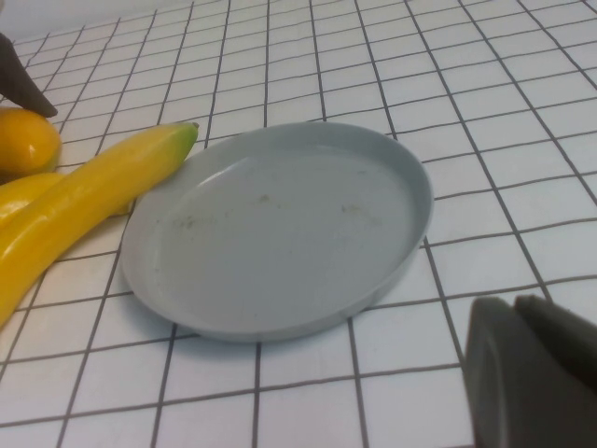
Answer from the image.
In this image, the depth of the bananas at column 93, row 191 is roughly 354 mm.
The vector from the bananas at column 93, row 191 to the grey plate at column 280, row 233 has a length of 122 mm.
The distance from the camera to the fruit at column 23, row 140 exceeds that to pixel column 377, row 316 by 144 mm.
The nearer to the camera, of the grey plate at column 280, row 233 and pixel column 390, row 133, is the grey plate at column 280, row 233.
The Euclidean distance from the fruit at column 23, row 140 to pixel column 361, row 94 measures 261 mm.
